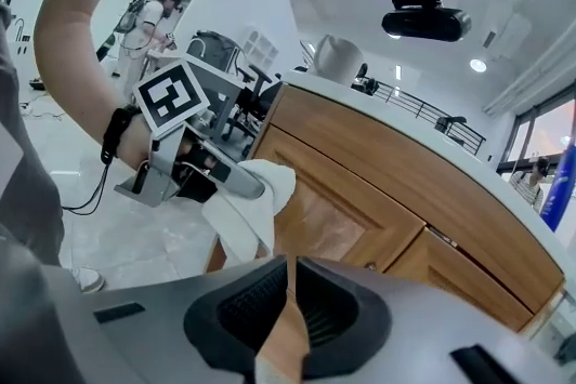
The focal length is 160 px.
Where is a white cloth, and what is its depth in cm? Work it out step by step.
Pixel: (243, 224)
Opposite edges: (208, 200), (273, 222)
Apparent span = √((273 - 208)² + (222 - 200)²) = 69 px
Real span ≈ 9.3 cm
Distance = focal length × real span / apparent span = 160 × 9.3 / 69 = 21.6 cm
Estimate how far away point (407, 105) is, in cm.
536.3
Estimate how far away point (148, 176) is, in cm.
14.6
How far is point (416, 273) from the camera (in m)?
0.165
